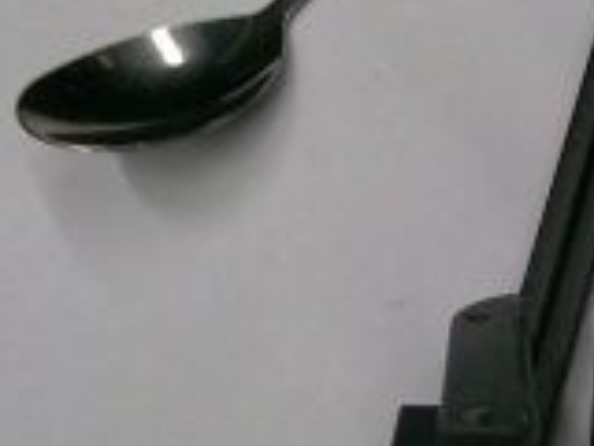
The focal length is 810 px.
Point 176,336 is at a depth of 0.145 meters.
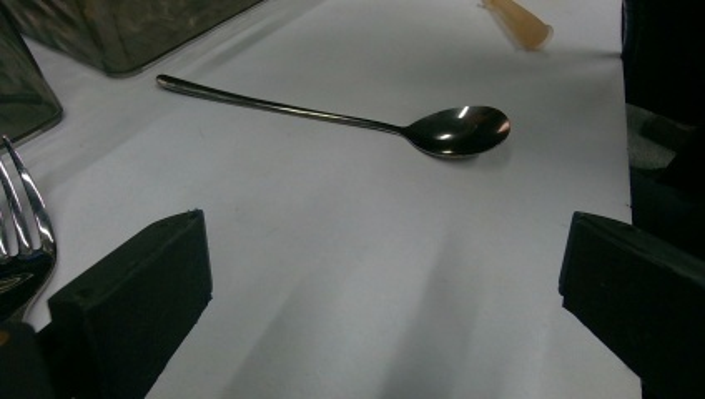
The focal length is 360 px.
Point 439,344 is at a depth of 0.128 meters.
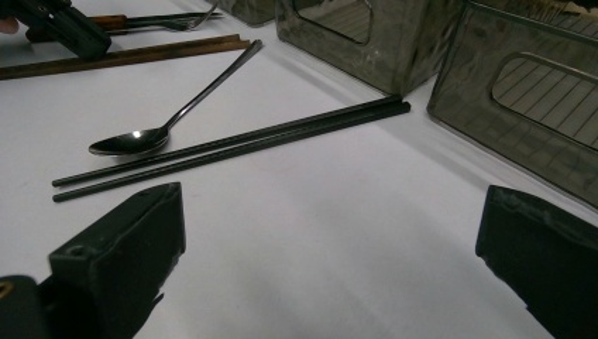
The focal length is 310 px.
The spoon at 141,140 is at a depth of 0.204 meters.
